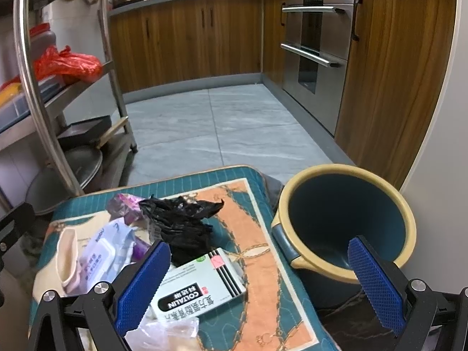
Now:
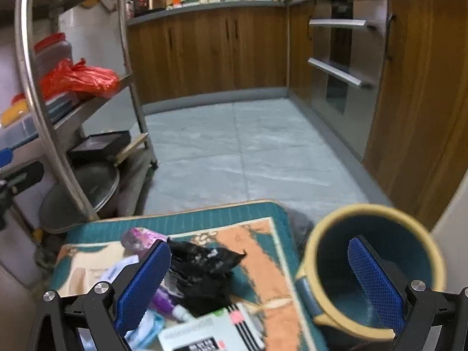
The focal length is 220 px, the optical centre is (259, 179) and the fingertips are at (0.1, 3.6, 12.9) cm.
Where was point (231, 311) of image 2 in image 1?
[212, 256]
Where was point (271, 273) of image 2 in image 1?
[249, 225]
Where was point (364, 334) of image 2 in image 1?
[341, 275]
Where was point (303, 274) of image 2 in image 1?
[277, 222]
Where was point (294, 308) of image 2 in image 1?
[271, 254]
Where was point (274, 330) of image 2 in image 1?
[255, 277]
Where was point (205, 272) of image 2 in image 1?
[186, 218]
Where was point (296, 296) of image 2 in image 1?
[273, 243]
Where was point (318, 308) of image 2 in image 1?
[294, 252]
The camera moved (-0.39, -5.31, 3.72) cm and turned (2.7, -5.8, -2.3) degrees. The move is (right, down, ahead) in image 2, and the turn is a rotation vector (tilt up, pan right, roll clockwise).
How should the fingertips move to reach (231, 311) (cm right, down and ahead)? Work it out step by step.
Same point in image 1: (212, 256)
Lens distortion: too large to triangulate
Depth by eye ≈ 24.3 cm
Right of the camera ≈ -3.6 cm
Down from the camera ≈ 16.9 cm
From the fingertips = (right, down, depth) − fingertips = (-3.6, 16.9, 24.3) − (0.1, 3.6, 12.9) = (-3.7, 13.3, 11.4) cm
Is that point where the fingertips would close? no
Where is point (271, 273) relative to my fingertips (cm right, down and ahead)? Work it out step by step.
Same point in image 1: (249, 225)
Lens distortion: too large to triangulate
Depth by eye ≈ 32.5 cm
Right of the camera ≈ 1.9 cm
Down from the camera ≈ 14.9 cm
From the fingertips = (right, down, depth) − fingertips = (1.9, 14.9, 32.5) − (0.1, 3.6, 12.9) = (1.8, 11.3, 19.6) cm
Is that point where the fingertips would close? no
